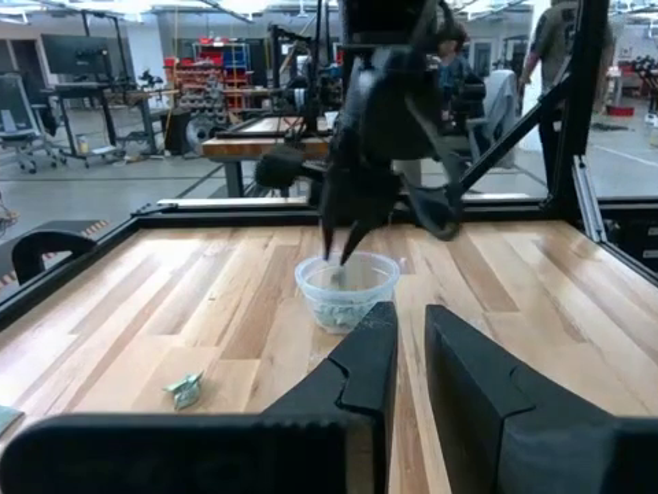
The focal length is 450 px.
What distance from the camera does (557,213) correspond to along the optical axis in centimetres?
72.3

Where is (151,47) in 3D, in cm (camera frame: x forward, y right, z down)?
(444.0, -168.3, -191.2)

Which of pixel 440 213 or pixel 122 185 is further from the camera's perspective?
pixel 122 185

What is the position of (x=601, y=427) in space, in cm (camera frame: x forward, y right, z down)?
(3.7, 2.4, 1.6)

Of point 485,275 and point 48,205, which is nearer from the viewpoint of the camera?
point 485,275

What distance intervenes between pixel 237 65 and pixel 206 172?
3.288 feet

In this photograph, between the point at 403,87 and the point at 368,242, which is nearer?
the point at 403,87

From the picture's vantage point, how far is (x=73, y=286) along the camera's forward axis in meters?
0.593

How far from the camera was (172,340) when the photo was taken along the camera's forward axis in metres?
0.456

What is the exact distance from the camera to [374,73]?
12.37 inches

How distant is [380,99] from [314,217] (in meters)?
0.465

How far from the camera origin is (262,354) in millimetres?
425

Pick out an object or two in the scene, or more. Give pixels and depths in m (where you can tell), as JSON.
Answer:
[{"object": "small clear round tub", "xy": [348, 287]}, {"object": "scrap", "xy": [185, 391], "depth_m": 0.376}]

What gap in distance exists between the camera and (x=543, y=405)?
2.27 inches

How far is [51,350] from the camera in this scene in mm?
455

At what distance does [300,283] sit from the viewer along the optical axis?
43.4 cm

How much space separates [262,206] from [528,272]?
1.548 ft

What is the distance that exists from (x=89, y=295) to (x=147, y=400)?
239 millimetres
